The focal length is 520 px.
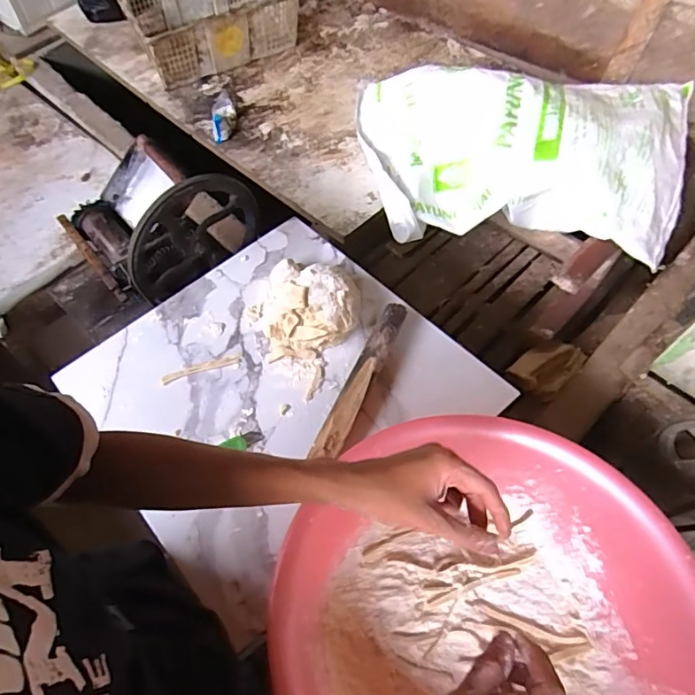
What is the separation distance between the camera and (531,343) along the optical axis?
120.1 cm

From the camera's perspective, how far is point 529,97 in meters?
1.111

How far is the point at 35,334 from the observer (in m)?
1.264

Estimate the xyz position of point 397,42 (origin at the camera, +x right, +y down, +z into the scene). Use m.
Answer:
(0.138, -0.882, 1.569)

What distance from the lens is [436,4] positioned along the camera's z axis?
1.616m

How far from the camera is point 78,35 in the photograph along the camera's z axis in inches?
60.73

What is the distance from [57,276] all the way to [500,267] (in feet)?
3.498

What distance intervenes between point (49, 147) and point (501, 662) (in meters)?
1.548

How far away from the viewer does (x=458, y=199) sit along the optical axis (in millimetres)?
1167

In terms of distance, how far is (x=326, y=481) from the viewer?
41.4 centimetres

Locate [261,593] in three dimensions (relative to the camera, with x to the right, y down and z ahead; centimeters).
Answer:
(-10.3, 29.2, 60.1)

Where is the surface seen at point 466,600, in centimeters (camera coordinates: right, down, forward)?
(13.2, 28.9, 60.0)

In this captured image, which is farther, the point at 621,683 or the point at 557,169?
the point at 557,169

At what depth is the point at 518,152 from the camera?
1085mm

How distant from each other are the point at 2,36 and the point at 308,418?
1.702m

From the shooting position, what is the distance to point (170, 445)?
43.0 centimetres

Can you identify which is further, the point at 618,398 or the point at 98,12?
the point at 98,12

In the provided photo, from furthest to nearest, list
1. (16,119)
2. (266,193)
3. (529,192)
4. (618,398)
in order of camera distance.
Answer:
(16,119) > (266,193) > (529,192) > (618,398)

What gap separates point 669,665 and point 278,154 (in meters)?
1.226

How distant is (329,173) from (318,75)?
382 mm

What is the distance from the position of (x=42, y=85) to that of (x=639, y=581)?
1.798 m

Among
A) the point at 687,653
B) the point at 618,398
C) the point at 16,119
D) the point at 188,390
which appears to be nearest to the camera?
the point at 687,653

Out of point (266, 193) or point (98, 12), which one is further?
point (98, 12)
